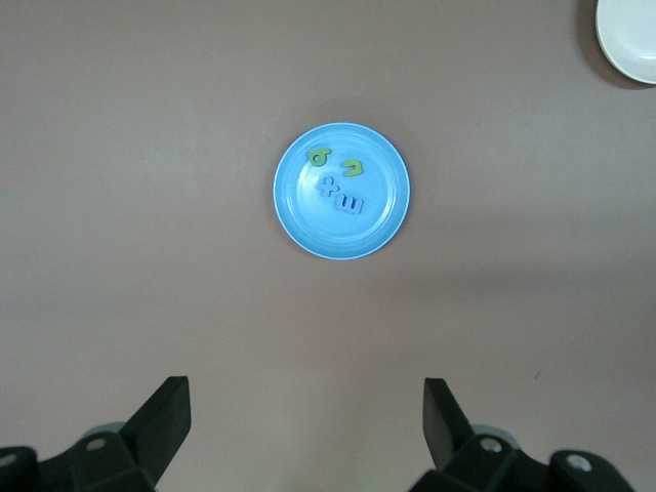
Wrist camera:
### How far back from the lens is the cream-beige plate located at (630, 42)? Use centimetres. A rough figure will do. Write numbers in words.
fifty-five centimetres

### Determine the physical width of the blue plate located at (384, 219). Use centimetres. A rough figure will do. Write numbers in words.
twenty centimetres

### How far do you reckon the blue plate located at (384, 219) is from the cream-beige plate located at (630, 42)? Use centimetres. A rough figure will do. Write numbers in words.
forty-two centimetres

